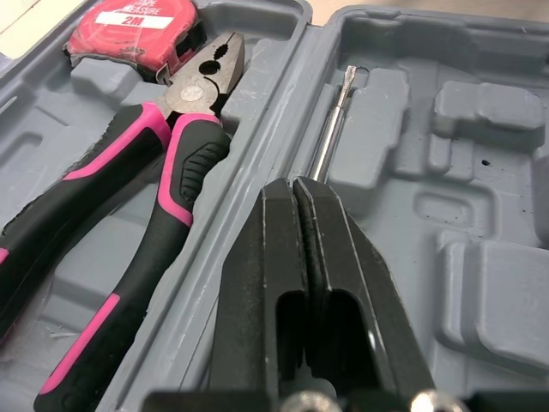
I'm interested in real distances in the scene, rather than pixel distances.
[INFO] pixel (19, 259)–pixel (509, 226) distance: 149 mm
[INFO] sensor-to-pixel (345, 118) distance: 125 mm
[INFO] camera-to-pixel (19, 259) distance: 102 mm
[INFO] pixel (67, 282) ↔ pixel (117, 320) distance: 31 mm
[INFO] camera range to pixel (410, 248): 100 mm
